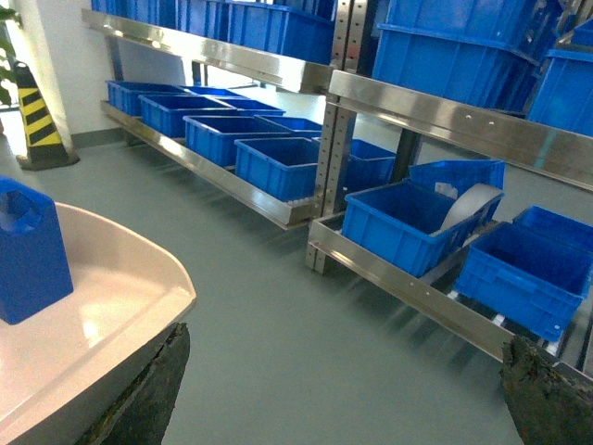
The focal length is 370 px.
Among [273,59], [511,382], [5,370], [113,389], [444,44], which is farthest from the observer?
[273,59]

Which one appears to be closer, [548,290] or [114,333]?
[114,333]

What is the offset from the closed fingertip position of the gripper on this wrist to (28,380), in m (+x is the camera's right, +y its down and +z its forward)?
(-0.174, 0.066, 0.117)

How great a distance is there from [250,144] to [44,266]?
1.631 meters

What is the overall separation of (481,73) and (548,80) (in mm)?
158

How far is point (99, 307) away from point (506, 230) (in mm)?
1530

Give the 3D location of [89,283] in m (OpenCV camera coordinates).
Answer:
(-0.167, 0.041, 0.286)

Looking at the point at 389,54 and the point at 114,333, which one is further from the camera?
the point at 389,54

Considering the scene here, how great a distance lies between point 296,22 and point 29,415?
1.321 meters

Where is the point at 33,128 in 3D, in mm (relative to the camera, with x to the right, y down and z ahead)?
(-1826, -696, 2465)

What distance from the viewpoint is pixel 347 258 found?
144.4 centimetres

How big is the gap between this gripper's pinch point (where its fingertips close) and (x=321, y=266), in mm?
1644

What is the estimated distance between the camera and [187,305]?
281 mm

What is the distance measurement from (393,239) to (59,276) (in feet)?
3.707

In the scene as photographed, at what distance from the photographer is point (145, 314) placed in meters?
0.264

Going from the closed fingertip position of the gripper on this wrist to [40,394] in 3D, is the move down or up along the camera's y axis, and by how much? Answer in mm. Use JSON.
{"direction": "down", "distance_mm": 69}

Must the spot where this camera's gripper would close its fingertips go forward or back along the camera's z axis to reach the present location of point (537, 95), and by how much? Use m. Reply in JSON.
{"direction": "forward", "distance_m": 0.711}

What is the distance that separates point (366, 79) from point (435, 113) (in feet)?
0.794

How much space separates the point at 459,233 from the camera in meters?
1.388

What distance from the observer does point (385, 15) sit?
1.136 meters

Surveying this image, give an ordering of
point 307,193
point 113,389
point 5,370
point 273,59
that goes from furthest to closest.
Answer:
point 307,193, point 273,59, point 5,370, point 113,389

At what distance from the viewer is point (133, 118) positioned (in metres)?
2.459

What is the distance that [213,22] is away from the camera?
4.965ft

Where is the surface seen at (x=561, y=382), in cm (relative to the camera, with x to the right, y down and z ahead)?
(5.4, 3.2, 7.7)

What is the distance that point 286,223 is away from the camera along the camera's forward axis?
1.601 meters

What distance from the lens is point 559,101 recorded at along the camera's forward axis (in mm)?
812

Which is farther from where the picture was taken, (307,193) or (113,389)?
(307,193)
